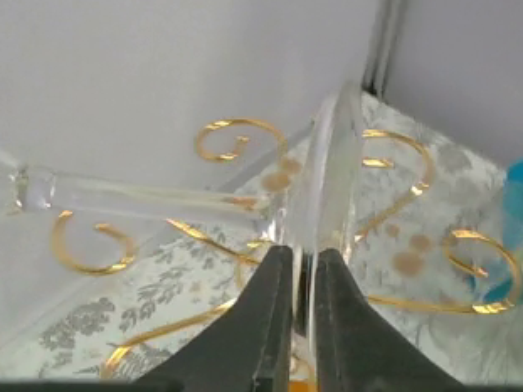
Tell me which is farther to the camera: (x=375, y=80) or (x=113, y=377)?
(x=375, y=80)

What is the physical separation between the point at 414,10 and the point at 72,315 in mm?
627

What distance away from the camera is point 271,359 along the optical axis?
8.7 centimetres

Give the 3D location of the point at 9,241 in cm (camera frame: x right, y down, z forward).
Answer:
(-23.1, 4.1, 62.3)

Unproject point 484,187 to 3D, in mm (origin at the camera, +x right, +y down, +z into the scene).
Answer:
(311, -12, 887)

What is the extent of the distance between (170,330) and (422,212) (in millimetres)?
358

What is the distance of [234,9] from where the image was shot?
0.698 m

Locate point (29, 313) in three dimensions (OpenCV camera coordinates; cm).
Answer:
(-23.8, 12.1, 69.9)

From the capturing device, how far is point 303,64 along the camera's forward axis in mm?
873

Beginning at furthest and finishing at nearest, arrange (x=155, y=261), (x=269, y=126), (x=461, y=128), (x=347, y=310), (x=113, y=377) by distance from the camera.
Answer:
(x=461, y=128), (x=269, y=126), (x=155, y=261), (x=113, y=377), (x=347, y=310)

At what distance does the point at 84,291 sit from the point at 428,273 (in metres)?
0.394

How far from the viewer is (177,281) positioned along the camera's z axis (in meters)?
0.750

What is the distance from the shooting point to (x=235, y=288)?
0.749 meters

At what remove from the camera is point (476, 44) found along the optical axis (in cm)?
90.3

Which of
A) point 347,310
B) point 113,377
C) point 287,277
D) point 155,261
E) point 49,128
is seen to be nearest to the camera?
point 347,310

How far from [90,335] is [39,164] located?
0.656ft

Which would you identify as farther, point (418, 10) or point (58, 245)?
point (418, 10)

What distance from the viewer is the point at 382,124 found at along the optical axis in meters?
0.971

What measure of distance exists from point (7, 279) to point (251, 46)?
1.177 ft

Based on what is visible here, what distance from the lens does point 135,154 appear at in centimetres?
69.6

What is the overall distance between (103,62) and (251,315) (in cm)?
52.9

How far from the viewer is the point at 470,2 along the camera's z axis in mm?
875

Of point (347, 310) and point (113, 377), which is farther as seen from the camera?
point (113, 377)
